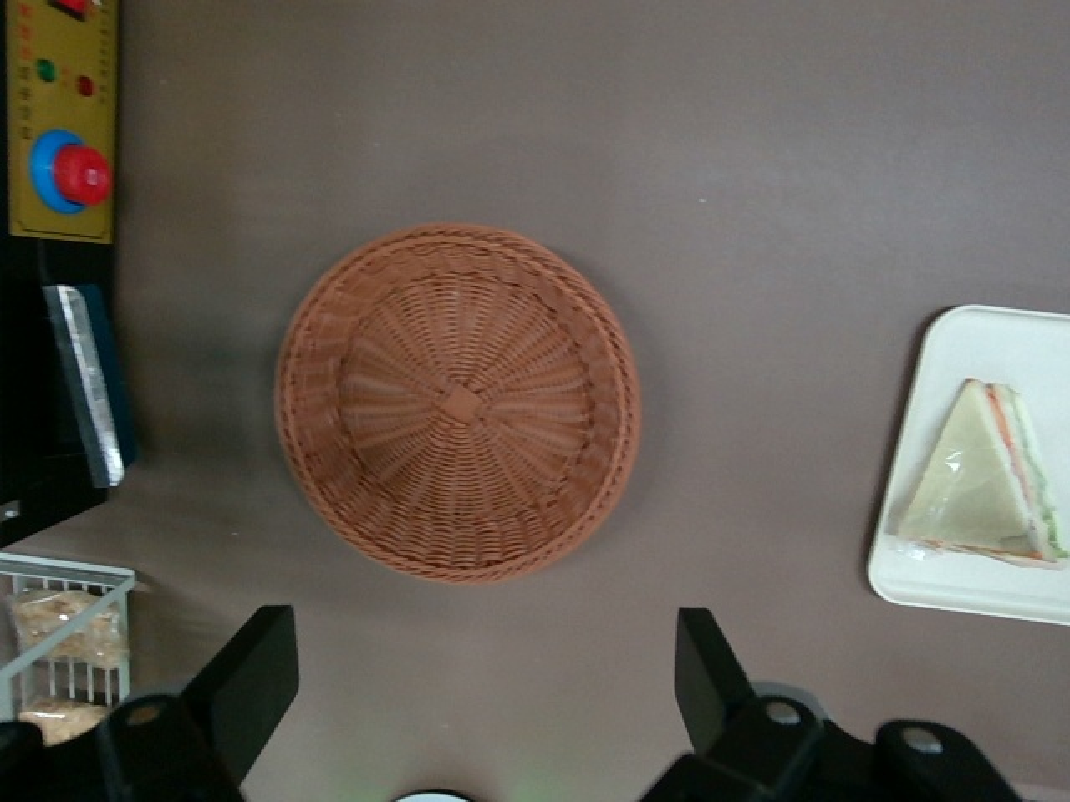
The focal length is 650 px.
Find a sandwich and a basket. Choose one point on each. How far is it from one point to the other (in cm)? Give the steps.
Sandwich: pixel (982, 497), depth ~ 54.5 cm
Basket: pixel (458, 388), depth ~ 55.6 cm
Offset across the image ~ 45.3 cm
Depth offset = 55.6 - 54.5 = 1.1 cm
Straight-line distance = sqrt(offset across the image**2 + depth offset**2) = sqrt(45.3**2 + 1.1**2) = 45.3 cm
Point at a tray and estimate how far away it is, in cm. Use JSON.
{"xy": [990, 343], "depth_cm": 52.0}
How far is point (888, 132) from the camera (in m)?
0.492
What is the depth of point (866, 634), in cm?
58.8
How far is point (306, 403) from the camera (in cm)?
54.2
